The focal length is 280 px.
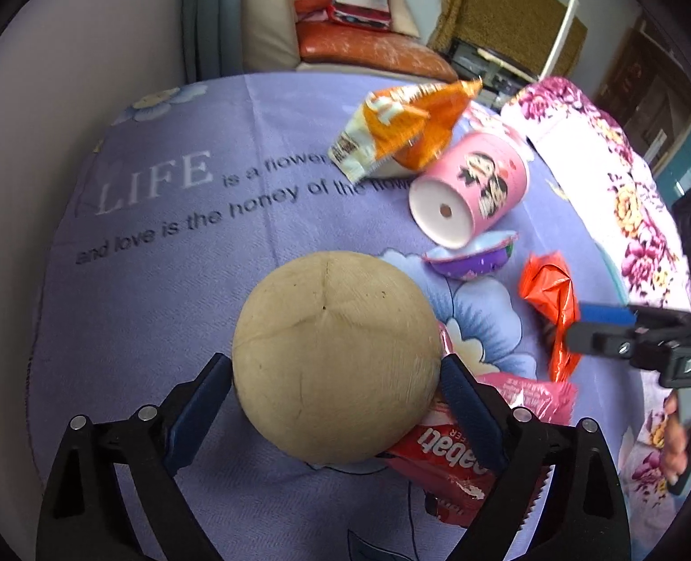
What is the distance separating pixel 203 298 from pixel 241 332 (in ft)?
0.181

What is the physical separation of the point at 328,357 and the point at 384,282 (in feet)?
0.117

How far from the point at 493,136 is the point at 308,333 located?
0.199 m

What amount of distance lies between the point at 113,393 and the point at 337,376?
126 mm

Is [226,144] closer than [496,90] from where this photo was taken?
Yes

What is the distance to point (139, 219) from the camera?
152mm

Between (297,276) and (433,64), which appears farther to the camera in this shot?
(433,64)

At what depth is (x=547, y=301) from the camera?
0.480 feet

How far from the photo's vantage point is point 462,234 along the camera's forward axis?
0.161 m

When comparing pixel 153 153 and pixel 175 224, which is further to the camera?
pixel 153 153

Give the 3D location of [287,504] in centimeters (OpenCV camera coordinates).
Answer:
(-2.6, 10.6, 9.6)

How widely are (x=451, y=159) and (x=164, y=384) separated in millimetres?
216

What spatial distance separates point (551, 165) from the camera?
52.3 centimetres

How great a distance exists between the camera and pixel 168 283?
137mm

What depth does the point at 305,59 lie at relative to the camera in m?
0.682

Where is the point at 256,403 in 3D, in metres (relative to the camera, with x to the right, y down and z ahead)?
(-0.032, 0.045, 0.089)

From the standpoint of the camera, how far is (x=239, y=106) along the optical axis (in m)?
0.226

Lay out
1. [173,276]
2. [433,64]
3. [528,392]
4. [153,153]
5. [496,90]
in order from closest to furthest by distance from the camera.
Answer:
1. [528,392]
2. [173,276]
3. [153,153]
4. [433,64]
5. [496,90]

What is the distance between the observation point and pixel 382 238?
7.03 inches

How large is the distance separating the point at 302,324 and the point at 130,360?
108 mm

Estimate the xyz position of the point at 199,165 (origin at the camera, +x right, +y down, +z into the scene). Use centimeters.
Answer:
(-11.5, -9.2, 18.2)

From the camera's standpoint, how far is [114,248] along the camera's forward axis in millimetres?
138

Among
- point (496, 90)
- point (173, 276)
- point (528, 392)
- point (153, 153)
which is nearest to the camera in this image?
point (528, 392)
